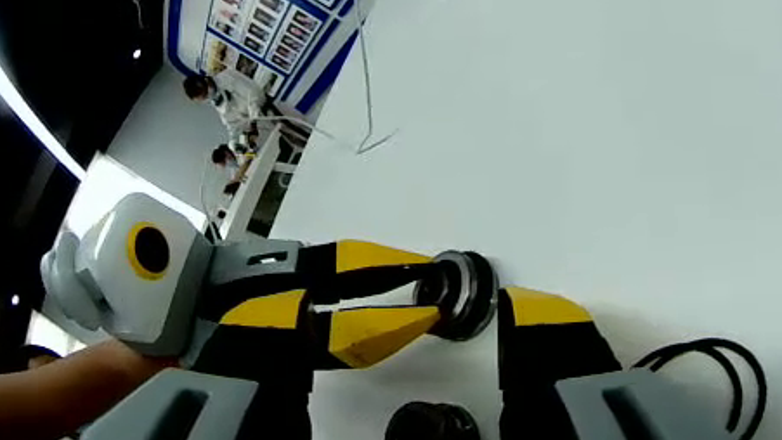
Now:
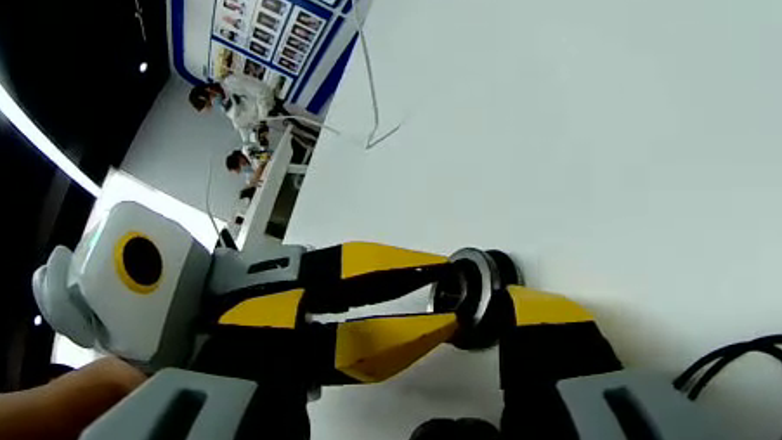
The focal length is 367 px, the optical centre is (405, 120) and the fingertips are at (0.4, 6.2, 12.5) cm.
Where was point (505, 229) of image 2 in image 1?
[483, 235]
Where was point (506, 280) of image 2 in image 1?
[483, 279]
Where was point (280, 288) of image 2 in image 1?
[281, 285]
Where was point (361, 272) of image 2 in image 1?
[354, 268]
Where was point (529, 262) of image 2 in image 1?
[503, 264]
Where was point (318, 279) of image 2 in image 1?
[314, 272]
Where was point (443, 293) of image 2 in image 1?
[426, 289]
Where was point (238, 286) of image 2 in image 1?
[237, 277]
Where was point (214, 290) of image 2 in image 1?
[213, 279]
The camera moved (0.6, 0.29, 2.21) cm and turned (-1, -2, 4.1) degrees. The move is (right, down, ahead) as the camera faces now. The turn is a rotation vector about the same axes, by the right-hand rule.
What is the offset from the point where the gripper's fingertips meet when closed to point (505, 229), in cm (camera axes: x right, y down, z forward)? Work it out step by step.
Match in image 1: (483, 235)
Lens distortion: small
Without the rotation = (483, 235) rotated by (1, 2, -4.1) degrees = (504, 223)
Parallax in y = 223 - 229 = -6 px, too small to triangulate
Depth: about 15.8 cm
Right of the camera: about 4.5 cm
Down from the camera: about 5.0 cm
Offset = (right, down, depth) - fingertips = (4.5, 5.0, 15.8) - (0.4, 6.2, 12.5) = (4.1, -1.2, 3.3) cm
Between the fingers? no
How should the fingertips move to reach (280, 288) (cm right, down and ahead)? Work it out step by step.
Match in image 1: (281, 285)
Lens distortion: large, but it mostly cancels out here
Without the rotation = (281, 285) rotated by (1, 2, -4.1) degrees = (308, 283)
Parallax in x = 308 - 280 = 28 px
Pixels from centre = 308 - 405 = -97 px
Depth = (focal length * move right - pixels from centre * move ahead) / parallax = (367 * 0.6 - (-97) * 2.21) / 28 = (220.2 - (-214.37)) / 28 = 434.57 / 28 = 15.5 cm
Right of the camera: about -6.0 cm
Down from the camera: about 8.0 cm
Offset = (right, down, depth) - fingertips = (-6.0, 8.0, 15.5) - (0.4, 6.2, 12.5) = (-6.4, 1.8, 3.0) cm
Between the fingers? no
